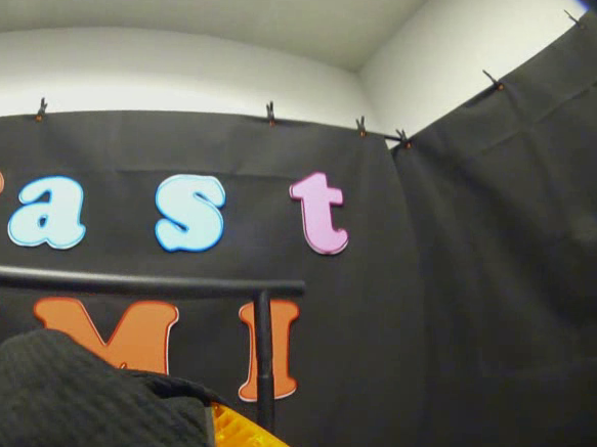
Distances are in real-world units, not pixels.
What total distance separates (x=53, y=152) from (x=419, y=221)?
1.364 m

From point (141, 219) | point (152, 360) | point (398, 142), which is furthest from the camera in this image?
point (398, 142)

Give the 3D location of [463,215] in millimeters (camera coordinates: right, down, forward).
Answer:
(646, -46, 1139)

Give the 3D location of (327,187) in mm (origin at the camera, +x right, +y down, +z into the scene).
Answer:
(101, -135, 1097)

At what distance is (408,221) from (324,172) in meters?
0.386

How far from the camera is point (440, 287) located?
1092 millimetres

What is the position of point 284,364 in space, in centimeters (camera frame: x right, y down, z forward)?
(-1.6, 43.0, 81.7)

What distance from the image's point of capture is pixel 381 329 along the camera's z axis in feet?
3.201

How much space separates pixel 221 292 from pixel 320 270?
699 millimetres

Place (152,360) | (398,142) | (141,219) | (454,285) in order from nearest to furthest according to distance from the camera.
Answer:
1. (152,360)
2. (141,219)
3. (454,285)
4. (398,142)

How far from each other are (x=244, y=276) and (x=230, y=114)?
0.741 metres

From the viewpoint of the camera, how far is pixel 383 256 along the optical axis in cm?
109.1

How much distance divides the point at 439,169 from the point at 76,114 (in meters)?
1.455

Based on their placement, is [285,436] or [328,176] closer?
[285,436]

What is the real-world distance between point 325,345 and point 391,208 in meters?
0.621

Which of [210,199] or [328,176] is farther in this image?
[328,176]

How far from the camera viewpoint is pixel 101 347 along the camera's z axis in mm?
643

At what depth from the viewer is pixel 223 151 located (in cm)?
106.6

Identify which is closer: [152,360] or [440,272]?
[152,360]

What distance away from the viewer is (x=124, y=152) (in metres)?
0.933

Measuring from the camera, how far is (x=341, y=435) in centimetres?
80.5

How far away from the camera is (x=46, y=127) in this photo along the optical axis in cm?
86.8

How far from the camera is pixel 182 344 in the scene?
73.2 cm
